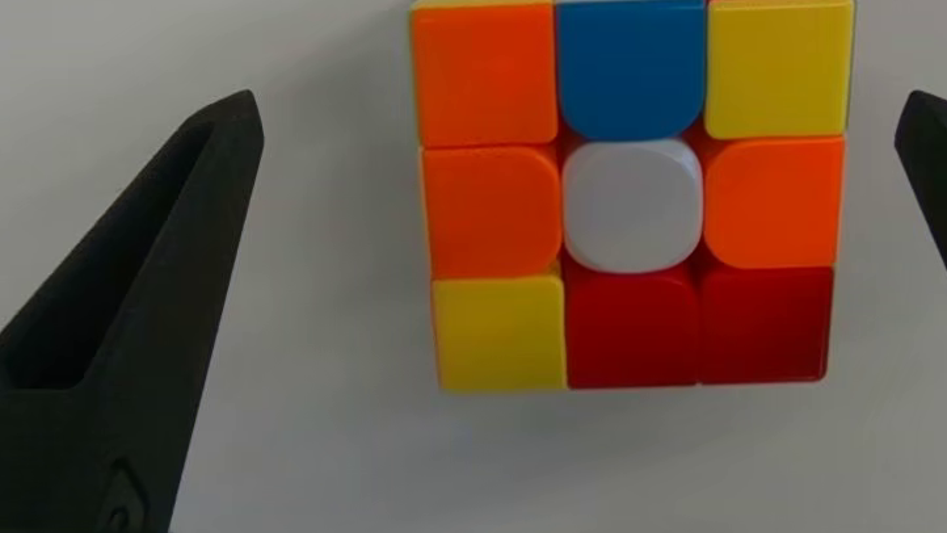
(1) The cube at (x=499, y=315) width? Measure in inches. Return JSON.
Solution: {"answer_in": 0.7}
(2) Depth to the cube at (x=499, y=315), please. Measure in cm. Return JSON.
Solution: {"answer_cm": 11.7}
